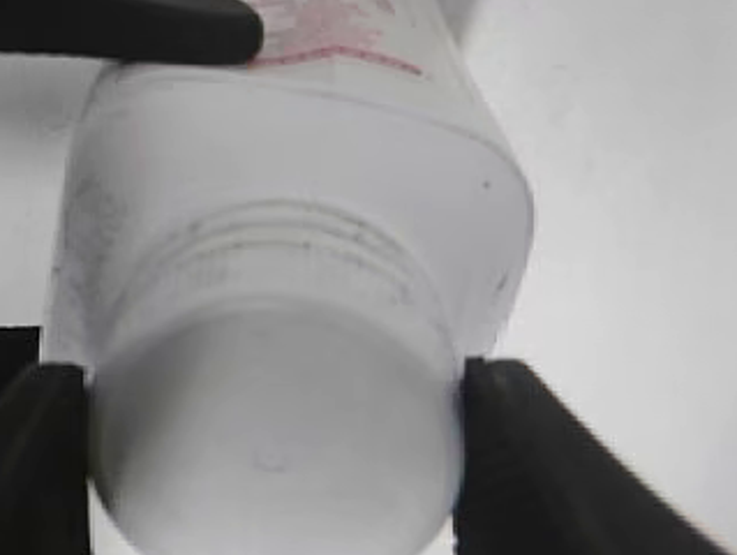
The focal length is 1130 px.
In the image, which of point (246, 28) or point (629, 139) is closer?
point (246, 28)

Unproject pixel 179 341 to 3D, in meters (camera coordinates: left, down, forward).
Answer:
(0.018, 0.006, 0.108)

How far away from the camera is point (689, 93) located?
0.230 m

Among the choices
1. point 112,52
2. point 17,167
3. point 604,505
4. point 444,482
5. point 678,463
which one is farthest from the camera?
point 678,463

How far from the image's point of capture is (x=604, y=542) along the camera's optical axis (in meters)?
0.086

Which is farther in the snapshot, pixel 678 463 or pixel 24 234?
pixel 678 463

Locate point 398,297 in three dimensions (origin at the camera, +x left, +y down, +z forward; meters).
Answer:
(-0.003, 0.002, 0.112)

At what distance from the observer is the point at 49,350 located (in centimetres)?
14.1

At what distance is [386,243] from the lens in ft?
0.397

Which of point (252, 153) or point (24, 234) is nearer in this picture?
point (252, 153)

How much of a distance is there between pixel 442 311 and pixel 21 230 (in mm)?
145

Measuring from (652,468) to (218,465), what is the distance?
179mm

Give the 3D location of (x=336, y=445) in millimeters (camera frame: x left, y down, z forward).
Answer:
(3, 16, 111)

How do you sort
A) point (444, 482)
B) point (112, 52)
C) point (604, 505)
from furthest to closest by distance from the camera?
1. point (112, 52)
2. point (444, 482)
3. point (604, 505)

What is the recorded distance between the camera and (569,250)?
0.803 feet

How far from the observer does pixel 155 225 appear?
0.404 feet

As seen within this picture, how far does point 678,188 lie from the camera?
0.239 metres

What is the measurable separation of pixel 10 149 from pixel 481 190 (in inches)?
5.25

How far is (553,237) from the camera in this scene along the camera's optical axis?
24.3 cm

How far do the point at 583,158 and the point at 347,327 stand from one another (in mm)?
140

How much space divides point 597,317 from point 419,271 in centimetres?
13.8

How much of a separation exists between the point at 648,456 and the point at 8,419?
0.195 m

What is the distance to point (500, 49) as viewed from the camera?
22.5cm
